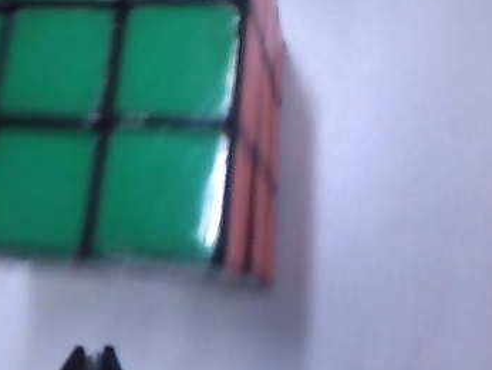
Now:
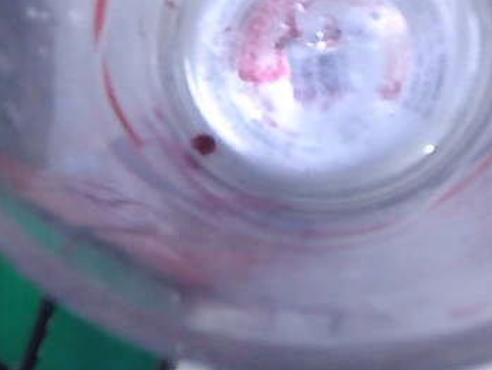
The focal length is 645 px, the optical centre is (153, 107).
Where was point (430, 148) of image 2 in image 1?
out of view
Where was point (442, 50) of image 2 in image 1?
out of view
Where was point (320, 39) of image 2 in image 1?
out of view
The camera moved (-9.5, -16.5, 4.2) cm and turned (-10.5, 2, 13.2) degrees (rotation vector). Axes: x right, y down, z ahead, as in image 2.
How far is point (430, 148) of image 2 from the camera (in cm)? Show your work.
Match in image 1: out of view, so can't triangulate
Depth: about 12.7 cm
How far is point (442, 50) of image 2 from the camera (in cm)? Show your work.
Match in image 1: out of view, so can't triangulate
Depth: about 12.7 cm
